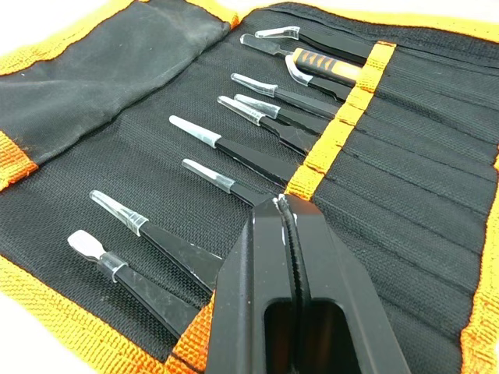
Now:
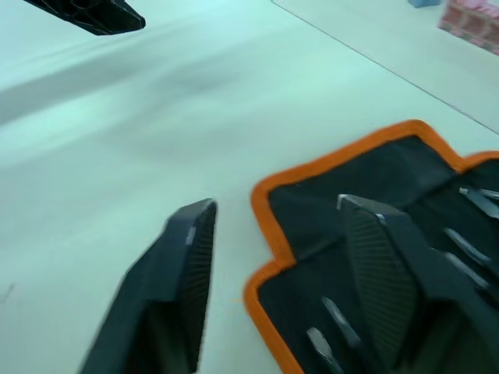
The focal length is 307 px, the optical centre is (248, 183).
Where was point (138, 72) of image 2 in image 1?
out of view
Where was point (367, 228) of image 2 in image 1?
on the gripper
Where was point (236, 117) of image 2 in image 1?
out of view
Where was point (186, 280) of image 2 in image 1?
on the gripper
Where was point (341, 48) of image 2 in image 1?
out of view
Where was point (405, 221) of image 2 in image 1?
on the gripper
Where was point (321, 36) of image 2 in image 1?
out of view
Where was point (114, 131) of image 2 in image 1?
out of view
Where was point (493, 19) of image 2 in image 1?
out of view
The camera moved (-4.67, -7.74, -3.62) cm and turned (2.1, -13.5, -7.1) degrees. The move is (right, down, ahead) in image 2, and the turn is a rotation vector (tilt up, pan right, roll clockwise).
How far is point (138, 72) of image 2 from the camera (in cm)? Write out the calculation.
In image 1: out of view, so can't triangulate
Depth by eye ≈ 31.8 cm
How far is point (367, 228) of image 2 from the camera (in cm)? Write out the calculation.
In image 1: it moves with the camera, so can't triangulate
Depth by eye ≈ 7.7 cm
